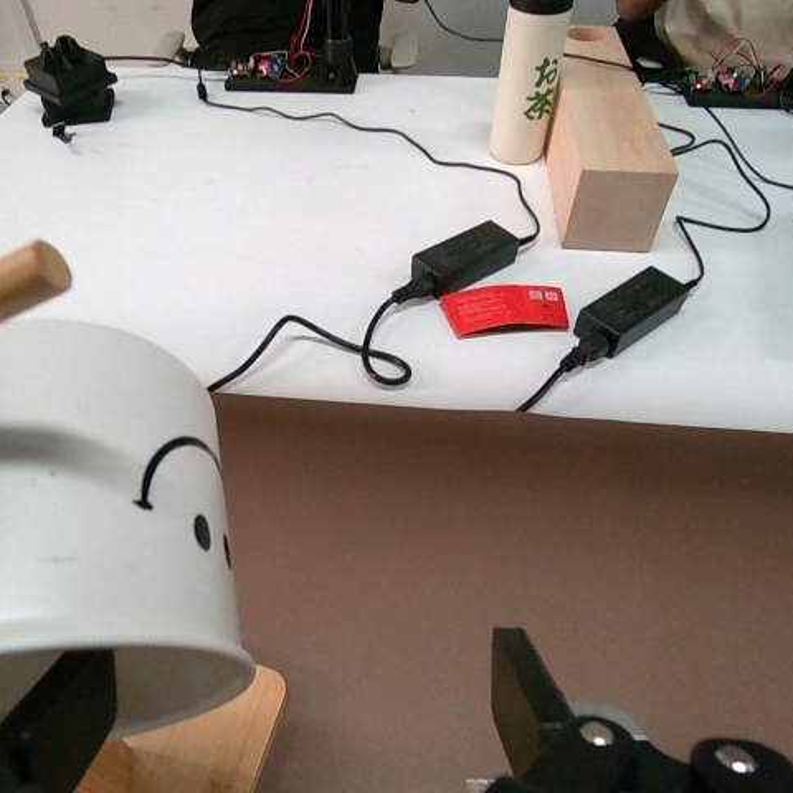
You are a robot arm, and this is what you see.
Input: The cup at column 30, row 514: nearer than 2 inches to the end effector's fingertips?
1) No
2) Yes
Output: 1)
